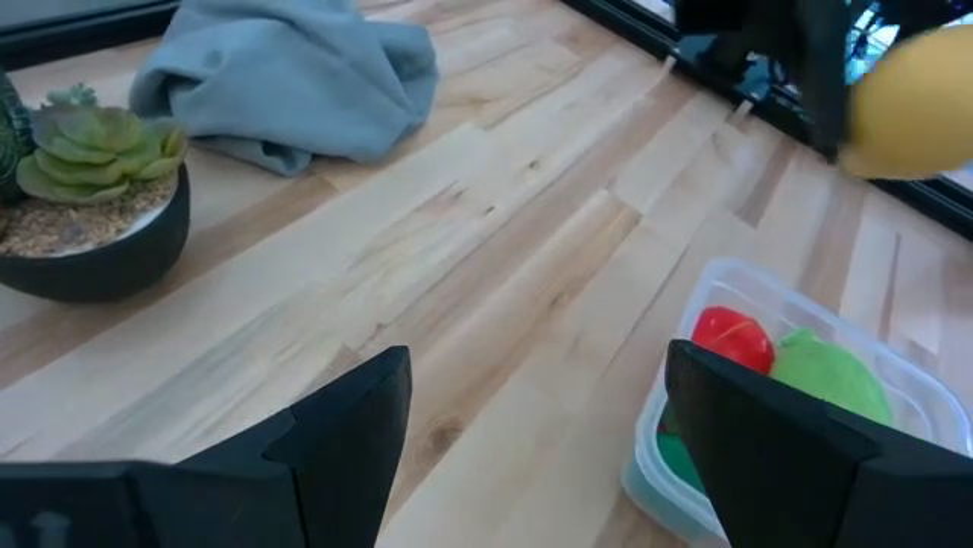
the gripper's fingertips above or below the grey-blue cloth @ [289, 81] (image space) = below
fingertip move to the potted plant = 0.193 m left, then 0.026 m up, then 0.130 m forward
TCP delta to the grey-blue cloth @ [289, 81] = 0.150 m left, then 0.068 m up, then 0.266 m forward
